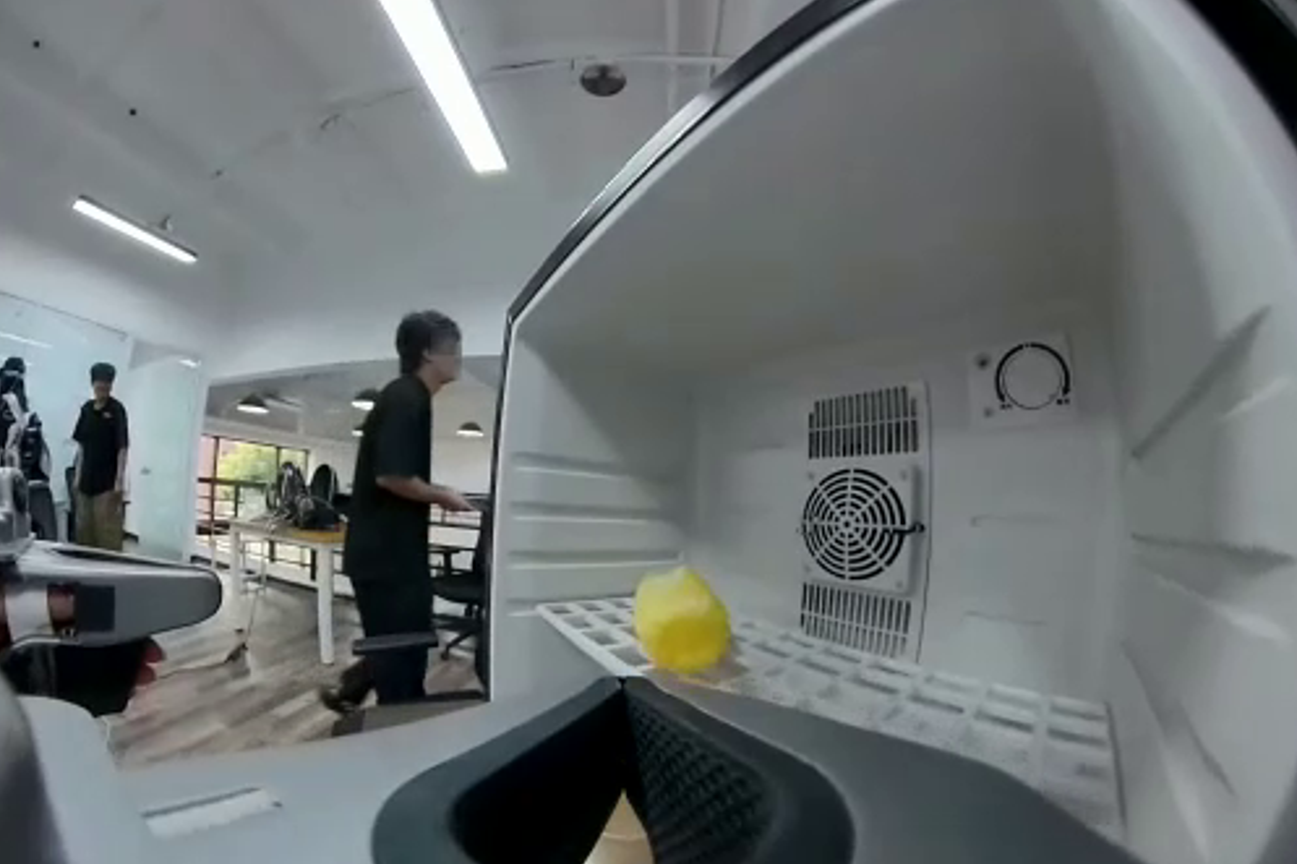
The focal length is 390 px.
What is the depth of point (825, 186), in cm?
13.1
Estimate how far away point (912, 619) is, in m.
0.225
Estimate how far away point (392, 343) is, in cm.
302.0
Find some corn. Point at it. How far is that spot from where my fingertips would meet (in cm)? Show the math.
Where the fingertips would meet: pixel (602, 666), depth ≈ 10.7 cm
Corn: pixel (682, 617), depth ≈ 18.7 cm
Forward = object depth - fingertip depth = 18.7 - 10.7 = 8.0 cm
Right of the fingertips ≈ 3.4 cm
Down from the fingertips ≈ 1.4 cm
Distance = sqrt(forward^2 + right^2 + down^2) = sqrt(8.0^2 + 3.4^2 + 1.4^2) = 8.8 cm
